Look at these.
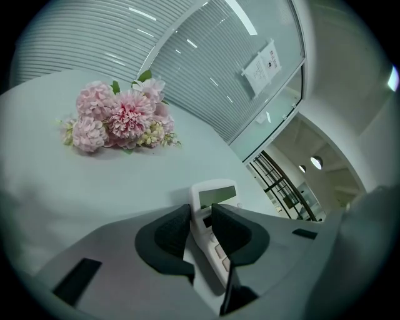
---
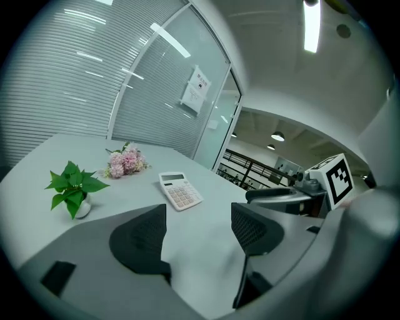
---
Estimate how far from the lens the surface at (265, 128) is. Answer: Approx. 362.5 cm.
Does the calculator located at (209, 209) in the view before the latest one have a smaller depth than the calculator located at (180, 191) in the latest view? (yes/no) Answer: Yes.
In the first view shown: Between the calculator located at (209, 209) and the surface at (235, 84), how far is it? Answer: Approx. 89.5 cm.
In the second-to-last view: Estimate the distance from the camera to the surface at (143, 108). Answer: Approx. 10.2 cm.
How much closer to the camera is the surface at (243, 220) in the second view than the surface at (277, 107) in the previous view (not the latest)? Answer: 110.4 cm.
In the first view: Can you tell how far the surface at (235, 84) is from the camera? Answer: Approx. 62.3 cm.
